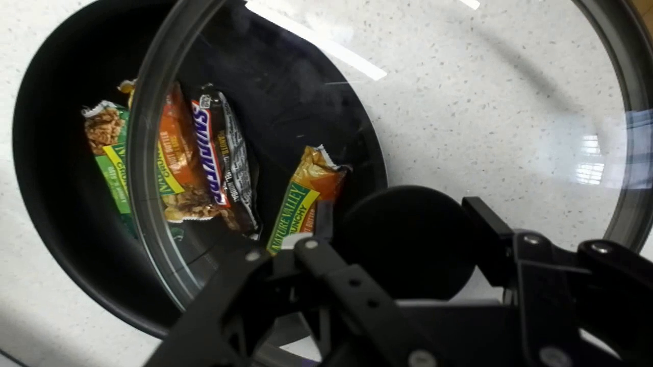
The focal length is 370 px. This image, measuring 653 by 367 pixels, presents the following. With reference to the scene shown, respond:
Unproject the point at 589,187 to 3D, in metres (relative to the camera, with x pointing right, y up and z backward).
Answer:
(0.204, -0.007, -0.292)

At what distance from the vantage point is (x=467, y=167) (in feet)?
0.981

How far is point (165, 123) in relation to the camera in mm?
286

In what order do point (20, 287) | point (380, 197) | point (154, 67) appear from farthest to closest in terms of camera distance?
point (20, 287) > point (154, 67) > point (380, 197)

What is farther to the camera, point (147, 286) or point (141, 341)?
point (141, 341)

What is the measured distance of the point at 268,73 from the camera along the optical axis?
288 mm

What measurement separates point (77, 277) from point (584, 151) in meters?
0.415

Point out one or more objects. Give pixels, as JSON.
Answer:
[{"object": "glass lid", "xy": [449, 116]}]

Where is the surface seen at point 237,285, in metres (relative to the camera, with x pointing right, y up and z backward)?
(-0.025, -0.029, -0.101)

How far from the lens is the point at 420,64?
0.278 m

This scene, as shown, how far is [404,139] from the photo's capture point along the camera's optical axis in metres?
0.298

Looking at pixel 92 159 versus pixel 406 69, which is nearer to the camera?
pixel 406 69

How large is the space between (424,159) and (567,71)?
117 mm

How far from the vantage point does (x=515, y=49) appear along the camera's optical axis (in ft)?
0.874

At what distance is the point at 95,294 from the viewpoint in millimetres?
311

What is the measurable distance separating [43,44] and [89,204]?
0.466 feet

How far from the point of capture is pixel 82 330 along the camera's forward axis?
16.17 inches

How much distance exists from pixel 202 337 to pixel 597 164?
31.3 centimetres
